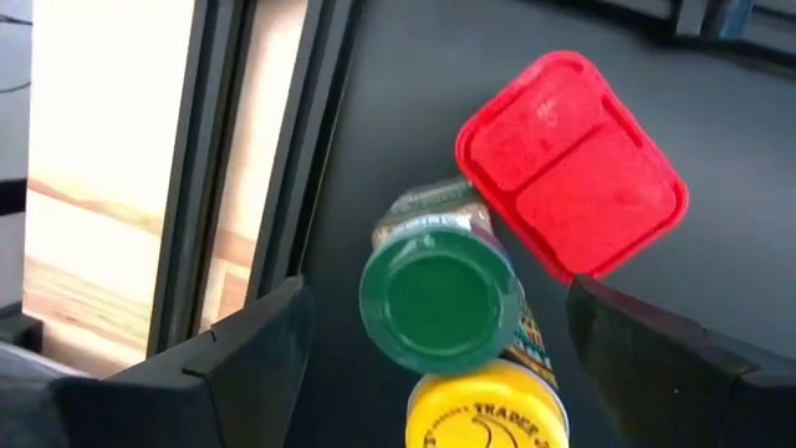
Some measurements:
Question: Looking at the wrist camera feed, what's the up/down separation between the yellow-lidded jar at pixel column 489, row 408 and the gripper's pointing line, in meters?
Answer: down: 0.034 m

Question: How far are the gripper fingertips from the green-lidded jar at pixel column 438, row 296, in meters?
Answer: 0.001 m

